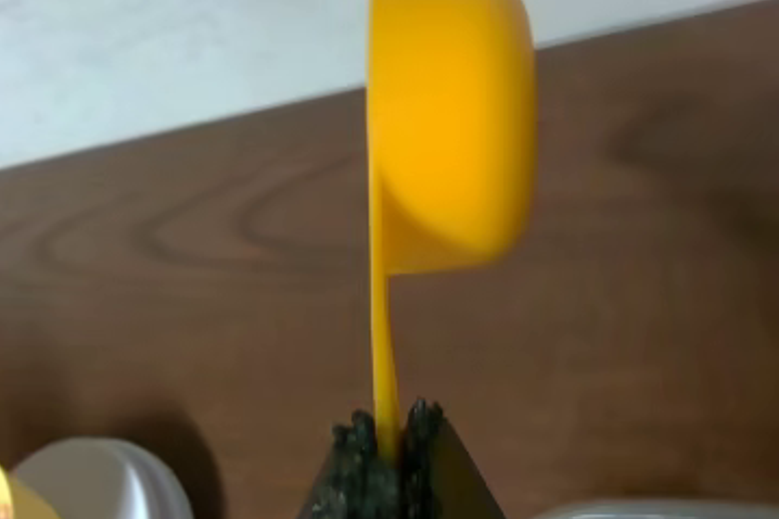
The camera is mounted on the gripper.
Input: Which ways, and how much each, should the gripper shift so its fingertips land on the bright yellow scoop near (452, 64)? Reply in plain English.
Output: It needs 0.5 inches right, 1.9 inches up and 1.9 inches forward.
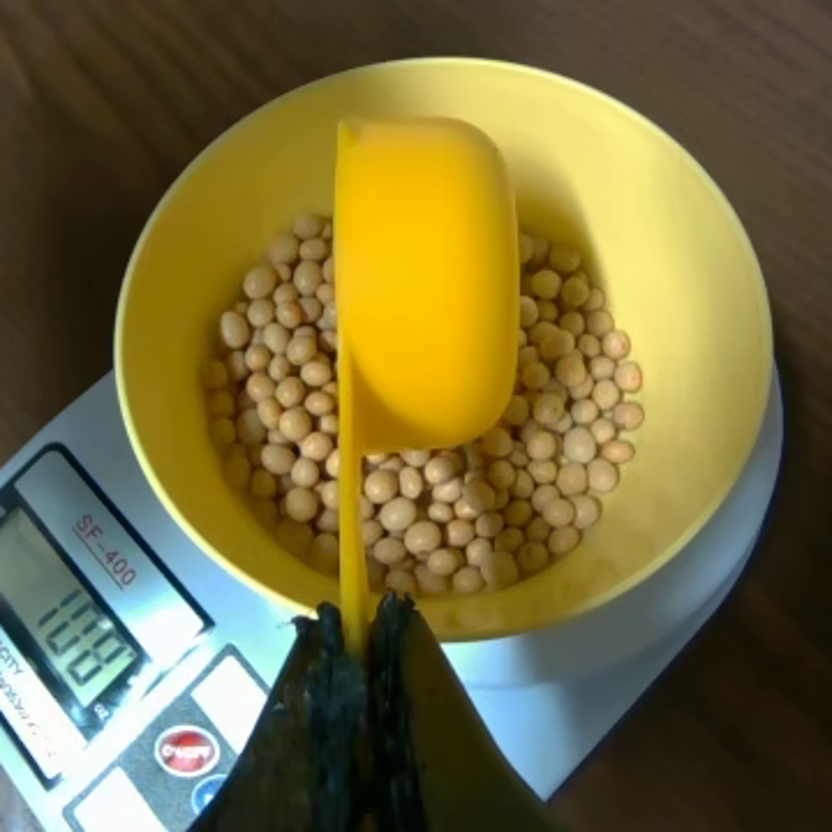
Input: Which ways, and how much each, should the gripper shift so its fingertips land on the small pale yellow bowl near (618, 195)? Reply in plain English.
Output: It needs 2.2 inches right, 1.9 inches up and 3.5 inches forward.
